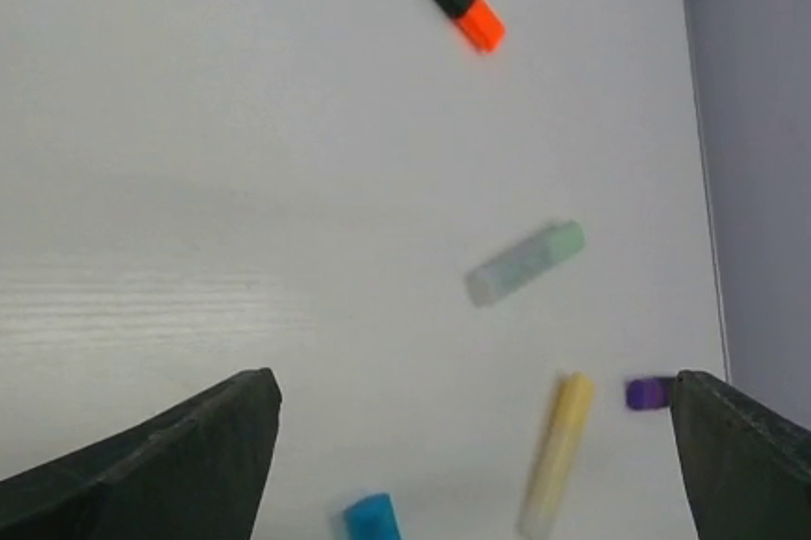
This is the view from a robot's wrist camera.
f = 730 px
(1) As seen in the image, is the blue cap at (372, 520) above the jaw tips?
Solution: No.
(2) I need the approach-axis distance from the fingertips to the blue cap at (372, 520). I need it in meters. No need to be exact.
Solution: Estimated 0.06 m.
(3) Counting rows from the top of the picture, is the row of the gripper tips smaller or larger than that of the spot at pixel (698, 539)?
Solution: The row number is smaller for the gripper tips.
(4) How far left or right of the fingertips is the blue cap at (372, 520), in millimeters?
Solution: About 59 mm to the left.
